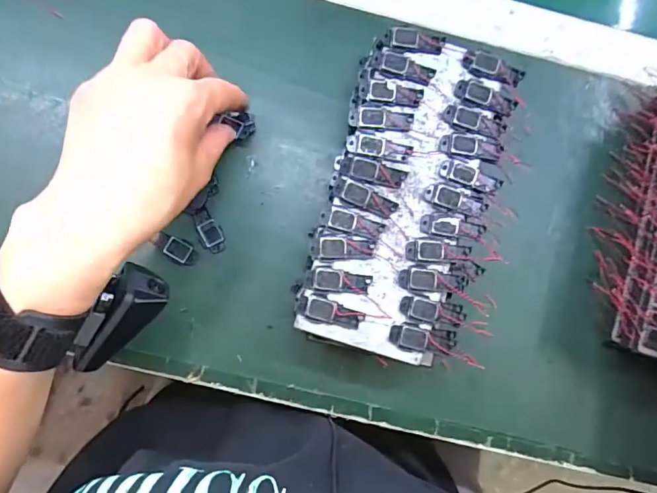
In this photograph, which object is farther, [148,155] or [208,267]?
[208,267]

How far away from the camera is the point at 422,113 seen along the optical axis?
29.4 cm

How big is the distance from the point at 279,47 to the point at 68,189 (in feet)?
0.653

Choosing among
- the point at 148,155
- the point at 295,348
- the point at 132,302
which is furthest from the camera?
the point at 295,348

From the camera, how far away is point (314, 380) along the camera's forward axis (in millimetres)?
334

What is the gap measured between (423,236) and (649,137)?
0.201 metres

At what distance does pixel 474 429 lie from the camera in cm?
33.8

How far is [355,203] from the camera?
0.284 metres

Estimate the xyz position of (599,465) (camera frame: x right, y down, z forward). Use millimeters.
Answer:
(198, 160, 341)

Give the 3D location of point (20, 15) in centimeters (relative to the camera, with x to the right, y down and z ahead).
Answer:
(-22.4, -16.8, 33.9)

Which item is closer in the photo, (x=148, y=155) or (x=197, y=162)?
(x=148, y=155)

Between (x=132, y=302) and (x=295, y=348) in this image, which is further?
(x=295, y=348)

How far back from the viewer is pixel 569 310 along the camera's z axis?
1.142ft

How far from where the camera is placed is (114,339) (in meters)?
0.281

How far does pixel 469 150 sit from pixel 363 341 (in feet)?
0.444

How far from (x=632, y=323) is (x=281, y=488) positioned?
0.258 meters

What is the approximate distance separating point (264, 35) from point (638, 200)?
0.998 feet

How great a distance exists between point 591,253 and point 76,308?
1.124ft

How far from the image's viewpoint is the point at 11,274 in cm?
22.3

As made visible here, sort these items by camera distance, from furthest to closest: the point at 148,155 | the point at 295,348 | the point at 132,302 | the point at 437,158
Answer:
the point at 295,348 > the point at 437,158 > the point at 132,302 > the point at 148,155

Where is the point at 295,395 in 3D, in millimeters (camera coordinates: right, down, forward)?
(-23, 106, 332)

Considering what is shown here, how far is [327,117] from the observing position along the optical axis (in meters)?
0.353

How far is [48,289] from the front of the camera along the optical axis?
0.730 ft
